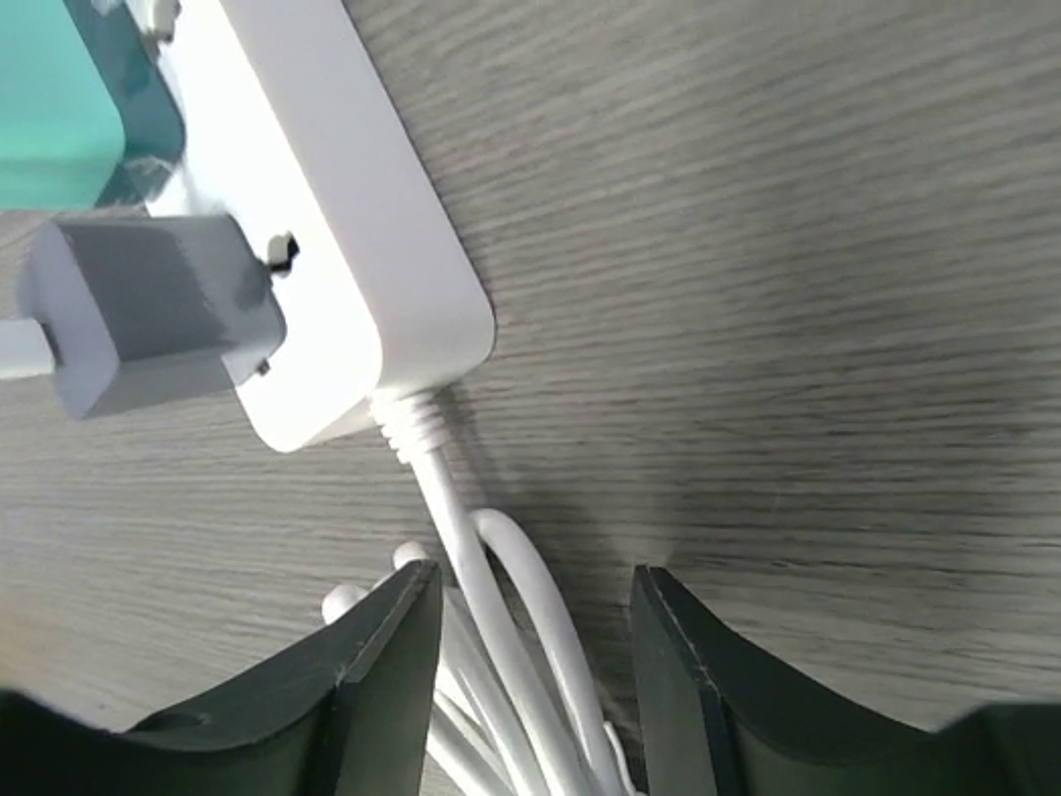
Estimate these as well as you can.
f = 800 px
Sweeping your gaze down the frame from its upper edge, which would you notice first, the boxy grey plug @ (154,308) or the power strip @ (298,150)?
the power strip

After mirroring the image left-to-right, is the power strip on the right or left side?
right

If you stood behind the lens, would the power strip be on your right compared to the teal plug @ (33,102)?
yes

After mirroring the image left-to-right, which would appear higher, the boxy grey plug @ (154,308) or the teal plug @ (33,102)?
the teal plug

